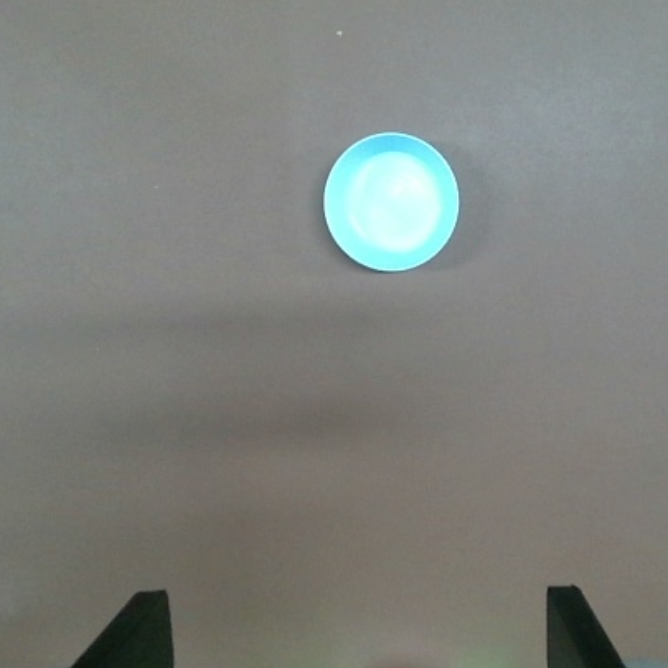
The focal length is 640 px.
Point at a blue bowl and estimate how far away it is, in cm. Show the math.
Location: (391, 197)
Edge pixels: (343, 153), (439, 250)
Size in pixels = √((439 − 343)² + (250 − 153)²) = 136 px
Physical size ≈ 12.4 cm
Distance = focal length × physical size / size in pixels = 640 × 12.4 / 136 = 58.4 cm
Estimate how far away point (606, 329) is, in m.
0.625
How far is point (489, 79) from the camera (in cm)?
57.4
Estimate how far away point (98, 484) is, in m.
0.699
